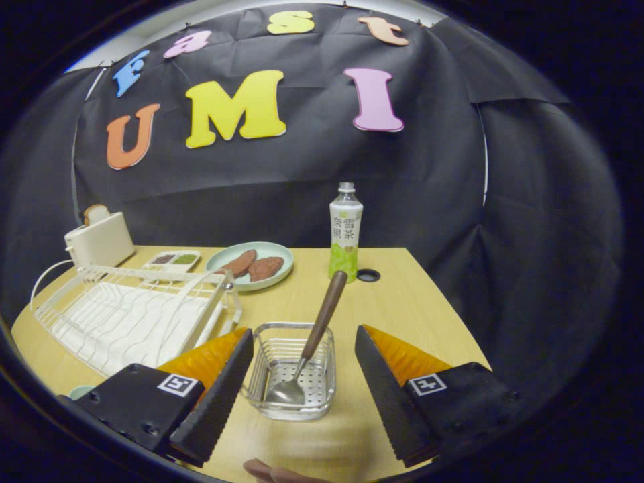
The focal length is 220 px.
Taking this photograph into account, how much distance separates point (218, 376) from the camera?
0.08 m

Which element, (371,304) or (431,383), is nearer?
(431,383)

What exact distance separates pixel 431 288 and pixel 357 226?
0.22 m

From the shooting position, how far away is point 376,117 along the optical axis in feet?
1.80

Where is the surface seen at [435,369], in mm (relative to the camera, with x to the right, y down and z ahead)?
(60, 74, 80)

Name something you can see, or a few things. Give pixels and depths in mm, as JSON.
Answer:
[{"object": "worktop", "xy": [407, 302], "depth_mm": 363}, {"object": "basket", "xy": [315, 394], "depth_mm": 177}]

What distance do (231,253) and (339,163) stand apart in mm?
427

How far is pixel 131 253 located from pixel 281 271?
1.767 feet

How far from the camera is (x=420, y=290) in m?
0.40

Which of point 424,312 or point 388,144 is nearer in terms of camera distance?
point 424,312

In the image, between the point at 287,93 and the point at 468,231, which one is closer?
the point at 287,93

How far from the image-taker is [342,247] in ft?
1.28

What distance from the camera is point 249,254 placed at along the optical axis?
0.51 meters

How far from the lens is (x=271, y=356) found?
0.740 ft

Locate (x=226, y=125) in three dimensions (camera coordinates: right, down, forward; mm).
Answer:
(-292, -428, 538)

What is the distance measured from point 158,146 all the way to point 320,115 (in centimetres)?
57.4

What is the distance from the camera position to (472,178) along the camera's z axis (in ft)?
1.99

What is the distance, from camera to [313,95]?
0.52 m
